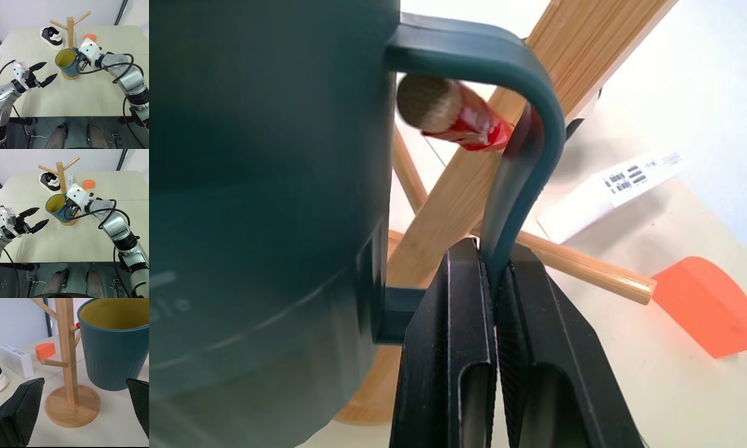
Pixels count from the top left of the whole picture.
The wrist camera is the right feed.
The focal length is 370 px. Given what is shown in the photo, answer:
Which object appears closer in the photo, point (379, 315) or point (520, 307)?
point (520, 307)

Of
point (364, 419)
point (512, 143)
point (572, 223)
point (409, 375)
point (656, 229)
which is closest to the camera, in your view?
point (409, 375)

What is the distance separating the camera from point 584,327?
66 mm

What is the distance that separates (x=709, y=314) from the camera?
1.143 ft

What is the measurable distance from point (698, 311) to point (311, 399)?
1.265 feet

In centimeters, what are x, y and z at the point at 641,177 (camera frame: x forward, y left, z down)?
(34.4, -18.6, -4.3)

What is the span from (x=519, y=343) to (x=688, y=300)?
372 millimetres

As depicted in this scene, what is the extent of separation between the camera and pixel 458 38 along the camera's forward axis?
2.38 inches

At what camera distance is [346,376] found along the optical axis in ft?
0.329

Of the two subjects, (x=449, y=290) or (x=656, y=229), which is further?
(x=656, y=229)

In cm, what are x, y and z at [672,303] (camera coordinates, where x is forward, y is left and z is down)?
(36.5, -22.9, 8.0)

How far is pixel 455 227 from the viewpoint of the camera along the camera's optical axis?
14.6cm

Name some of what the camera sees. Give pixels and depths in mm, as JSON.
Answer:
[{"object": "red-marked peg", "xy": [445, 109], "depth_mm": 67}]

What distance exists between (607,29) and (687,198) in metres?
0.560

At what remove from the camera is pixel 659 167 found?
0.364 m

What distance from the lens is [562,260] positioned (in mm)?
136

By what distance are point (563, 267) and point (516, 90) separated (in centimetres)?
9.0

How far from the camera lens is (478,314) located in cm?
6.7
